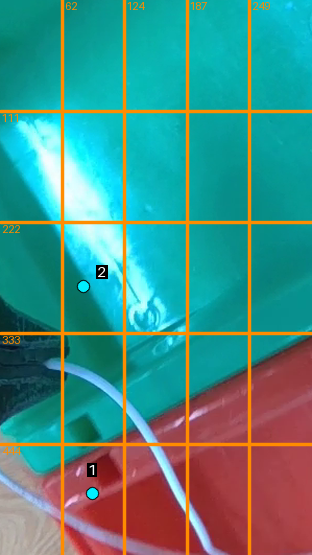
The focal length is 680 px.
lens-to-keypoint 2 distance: 22.4 cm
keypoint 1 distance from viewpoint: 14.5 cm
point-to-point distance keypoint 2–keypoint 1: 9.1 cm
